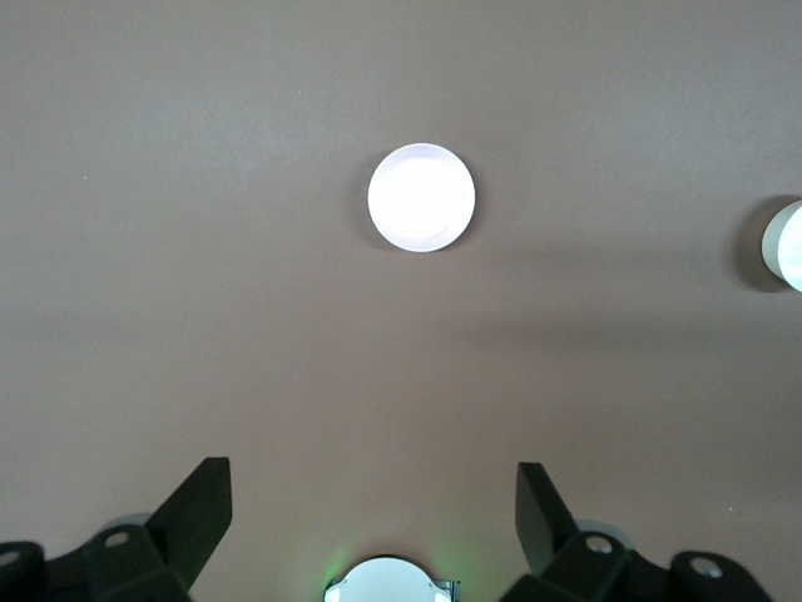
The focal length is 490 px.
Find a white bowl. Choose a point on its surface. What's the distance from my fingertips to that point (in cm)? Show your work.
Where the fingertips would meet: pixel (374, 490), depth ≈ 16.4 cm
White bowl: pixel (421, 195), depth ≈ 58.5 cm
Ahead = object depth − fingertip depth = 58.5 − 16.4 = 42.1 cm
Right of the fingertips ≈ 3.0 cm
Down from the fingertips ≈ -19.6 cm
Distance = √(ahead² + right² + down²) = √(42.1² + 3.0² + (-19.6)²) = 46.5 cm
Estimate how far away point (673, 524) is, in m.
0.689
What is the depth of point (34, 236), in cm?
61.0
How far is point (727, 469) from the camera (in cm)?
66.4
